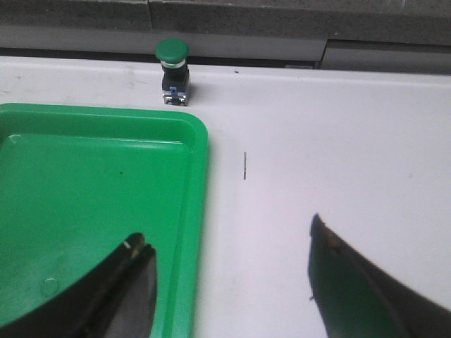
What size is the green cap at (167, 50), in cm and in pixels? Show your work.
Physical size ≈ 3.6 cm
Edges: (156, 50), (188, 50)
Apparent size = 188 - 156 = 32 px
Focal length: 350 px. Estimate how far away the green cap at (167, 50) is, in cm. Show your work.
Distance from the camera = focal length × physical size / apparent size = 350 × 3.6 / 32 = 39.4 cm
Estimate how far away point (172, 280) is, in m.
0.311
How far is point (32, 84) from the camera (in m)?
0.454
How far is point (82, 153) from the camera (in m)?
0.393
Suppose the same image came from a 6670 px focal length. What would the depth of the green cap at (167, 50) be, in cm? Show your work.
Distance from the camera = focal length × physical size / apparent size = 6670 × 3.6 / 32 = 750.4 cm
